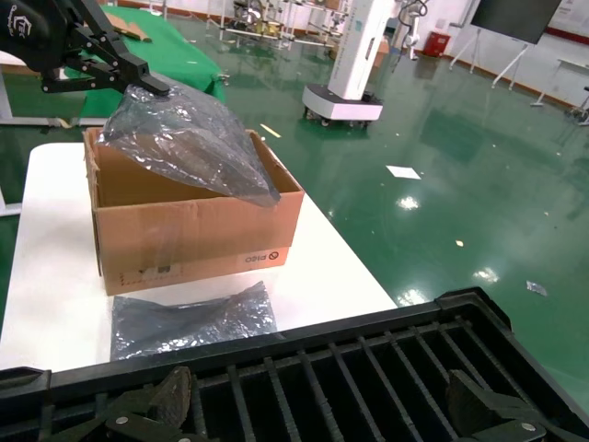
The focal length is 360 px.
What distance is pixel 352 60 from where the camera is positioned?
306.5 cm

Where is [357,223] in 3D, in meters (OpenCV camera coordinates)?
(0.371, -0.001, 2.200)

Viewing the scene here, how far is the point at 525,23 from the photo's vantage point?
19.928 ft

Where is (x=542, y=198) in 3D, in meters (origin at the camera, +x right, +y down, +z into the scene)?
(2.253, -0.229, 3.269)

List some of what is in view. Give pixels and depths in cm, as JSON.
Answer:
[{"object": "container", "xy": [276, 336], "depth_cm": 37.9}, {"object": "box", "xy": [193, 230], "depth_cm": 54.1}, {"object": "bag", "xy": [189, 138], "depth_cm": 33.2}]

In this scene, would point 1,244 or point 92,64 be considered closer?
point 92,64

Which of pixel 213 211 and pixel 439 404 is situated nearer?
pixel 439 404

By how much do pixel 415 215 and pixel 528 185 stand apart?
5.859 feet

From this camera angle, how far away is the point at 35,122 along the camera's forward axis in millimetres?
2238

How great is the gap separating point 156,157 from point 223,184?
0.068 meters

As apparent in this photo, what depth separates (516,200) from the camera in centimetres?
308.3

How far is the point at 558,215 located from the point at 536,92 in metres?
4.798

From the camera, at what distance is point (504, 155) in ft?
13.273

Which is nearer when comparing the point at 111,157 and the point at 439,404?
the point at 439,404

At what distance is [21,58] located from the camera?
1.133ft

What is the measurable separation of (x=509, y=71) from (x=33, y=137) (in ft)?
25.646

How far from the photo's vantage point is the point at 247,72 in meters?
4.292

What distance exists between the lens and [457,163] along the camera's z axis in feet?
11.388
